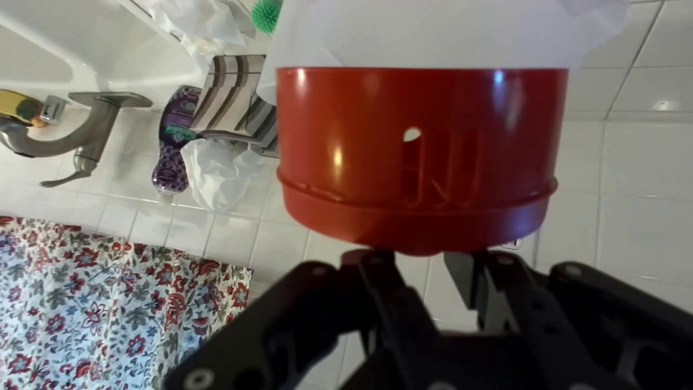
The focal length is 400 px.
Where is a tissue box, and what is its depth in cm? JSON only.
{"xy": [234, 115], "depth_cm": 60.1}
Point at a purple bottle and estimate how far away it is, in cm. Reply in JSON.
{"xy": [169, 176], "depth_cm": 76.2}
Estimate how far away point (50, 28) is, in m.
0.804
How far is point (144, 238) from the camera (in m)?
0.888
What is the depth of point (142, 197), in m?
0.918
